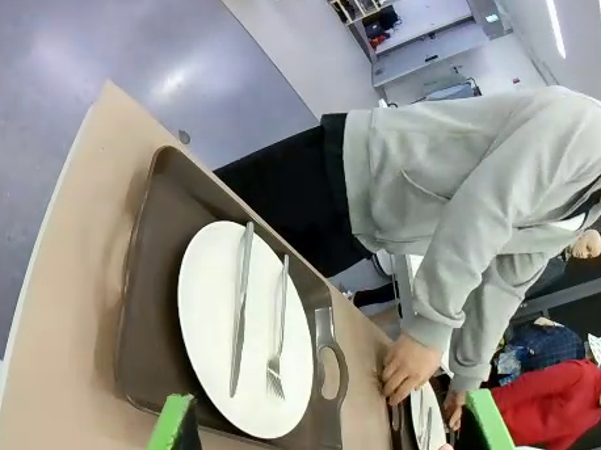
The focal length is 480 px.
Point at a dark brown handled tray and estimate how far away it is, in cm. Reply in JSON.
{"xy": [185, 200], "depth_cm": 52.7}
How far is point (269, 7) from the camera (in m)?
3.282
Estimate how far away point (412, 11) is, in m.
4.678
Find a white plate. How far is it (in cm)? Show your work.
Pixel: (209, 285)
Edge pixels: (216, 222), (274, 437)
Size in pixels = sqrt((274 - 216)^2 + (437 - 222)^2) = 223 px
True size: about 25.1 cm
Depth = focal length * true size / size in pixels = 480 * 25.1 / 223 = 54.0 cm
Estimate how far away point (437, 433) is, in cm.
116.3
